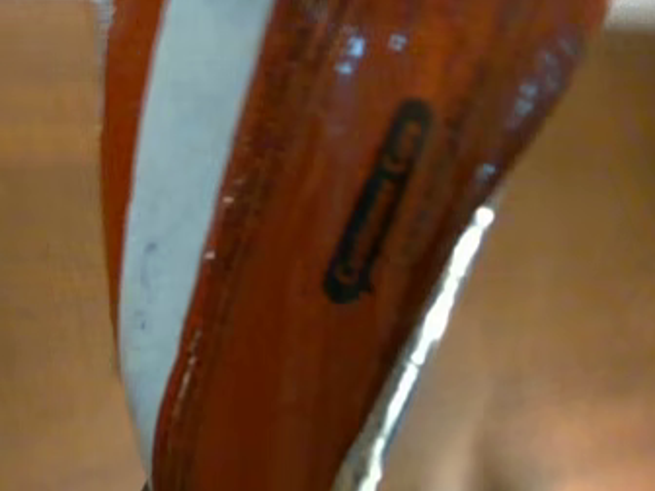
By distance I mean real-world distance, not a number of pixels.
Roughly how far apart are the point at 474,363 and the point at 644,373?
22.0 cm

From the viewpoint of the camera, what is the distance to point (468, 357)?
2.011 feet

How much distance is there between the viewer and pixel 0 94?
456mm

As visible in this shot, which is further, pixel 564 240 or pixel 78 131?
pixel 564 240

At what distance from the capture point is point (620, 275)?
2.411ft

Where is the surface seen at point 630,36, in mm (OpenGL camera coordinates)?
(378, 266, -847)

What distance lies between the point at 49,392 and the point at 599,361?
0.535 meters

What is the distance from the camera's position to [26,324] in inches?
17.02

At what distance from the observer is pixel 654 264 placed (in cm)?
76.5

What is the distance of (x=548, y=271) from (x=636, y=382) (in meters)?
0.149

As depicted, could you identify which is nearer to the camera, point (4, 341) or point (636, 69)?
point (4, 341)

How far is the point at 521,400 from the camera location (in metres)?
0.630

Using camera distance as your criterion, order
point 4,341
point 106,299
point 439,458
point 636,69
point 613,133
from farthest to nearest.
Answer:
point 636,69, point 613,133, point 439,458, point 106,299, point 4,341

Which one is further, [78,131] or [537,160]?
[537,160]

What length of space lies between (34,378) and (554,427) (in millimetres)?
477

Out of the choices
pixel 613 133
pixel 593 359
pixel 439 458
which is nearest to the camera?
pixel 439 458

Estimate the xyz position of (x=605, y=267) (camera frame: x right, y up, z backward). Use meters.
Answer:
(0.293, -0.023, -0.726)

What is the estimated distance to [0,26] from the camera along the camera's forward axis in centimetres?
46.7

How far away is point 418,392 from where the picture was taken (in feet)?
1.898

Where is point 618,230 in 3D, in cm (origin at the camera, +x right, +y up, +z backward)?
(31.8, 1.7, -75.0)

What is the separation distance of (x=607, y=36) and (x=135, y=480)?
0.746 meters

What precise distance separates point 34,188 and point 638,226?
0.649 m

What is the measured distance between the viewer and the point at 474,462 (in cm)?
58.9
